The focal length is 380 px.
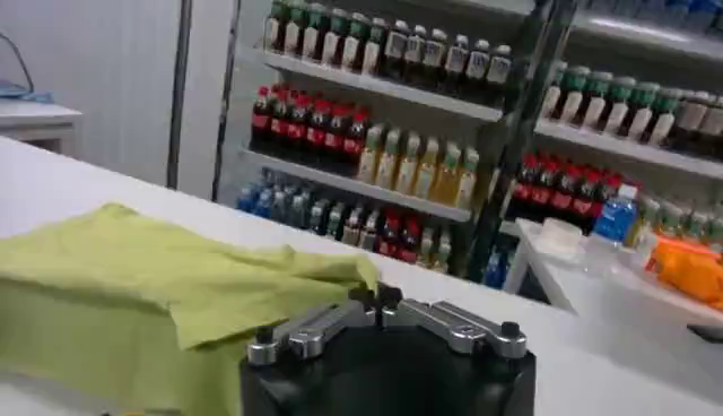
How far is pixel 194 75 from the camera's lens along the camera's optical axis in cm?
197.3

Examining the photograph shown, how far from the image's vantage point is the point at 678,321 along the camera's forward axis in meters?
0.693

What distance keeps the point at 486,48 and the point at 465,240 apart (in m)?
0.649

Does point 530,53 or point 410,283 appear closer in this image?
point 410,283

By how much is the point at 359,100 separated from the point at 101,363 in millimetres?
1465

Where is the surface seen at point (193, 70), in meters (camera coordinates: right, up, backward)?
(-0.912, 0.763, -1.967)

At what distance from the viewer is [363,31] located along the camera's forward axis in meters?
1.287

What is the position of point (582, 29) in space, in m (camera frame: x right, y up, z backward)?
(0.698, 0.596, -1.193)

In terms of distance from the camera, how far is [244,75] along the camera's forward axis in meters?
1.918

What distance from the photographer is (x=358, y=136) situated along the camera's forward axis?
1.349 meters

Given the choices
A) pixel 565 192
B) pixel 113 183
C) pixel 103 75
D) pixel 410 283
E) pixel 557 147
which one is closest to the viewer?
pixel 410 283

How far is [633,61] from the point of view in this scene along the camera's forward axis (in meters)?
1.324

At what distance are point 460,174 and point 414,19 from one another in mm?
659

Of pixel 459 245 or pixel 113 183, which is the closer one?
pixel 113 183

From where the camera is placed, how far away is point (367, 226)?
4.573 feet

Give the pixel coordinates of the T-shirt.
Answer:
[171, 283]

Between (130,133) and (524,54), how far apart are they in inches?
81.47

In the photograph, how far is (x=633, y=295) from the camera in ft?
2.521
